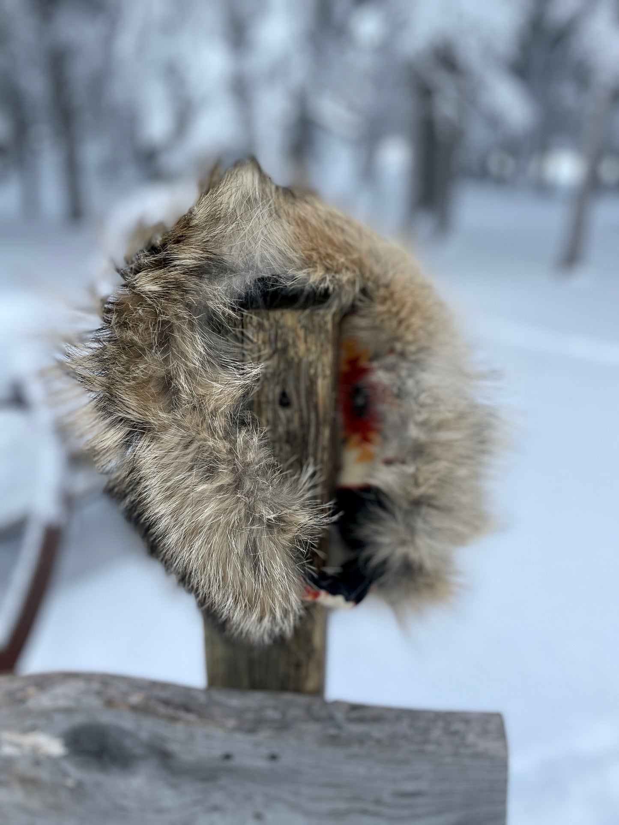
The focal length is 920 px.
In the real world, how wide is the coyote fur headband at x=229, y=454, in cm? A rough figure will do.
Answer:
The coyote fur headband at x=229, y=454: about 25 centimeters.
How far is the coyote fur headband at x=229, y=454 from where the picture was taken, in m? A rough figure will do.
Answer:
It's 0.51 meters away.
